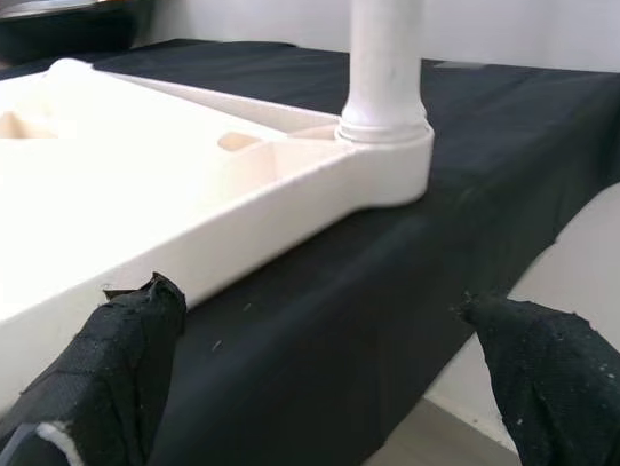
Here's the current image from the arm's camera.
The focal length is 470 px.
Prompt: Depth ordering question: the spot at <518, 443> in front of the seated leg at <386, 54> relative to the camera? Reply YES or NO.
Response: YES

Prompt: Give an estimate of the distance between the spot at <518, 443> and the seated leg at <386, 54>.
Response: 184 millimeters

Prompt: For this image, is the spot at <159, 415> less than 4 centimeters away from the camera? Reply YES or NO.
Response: NO

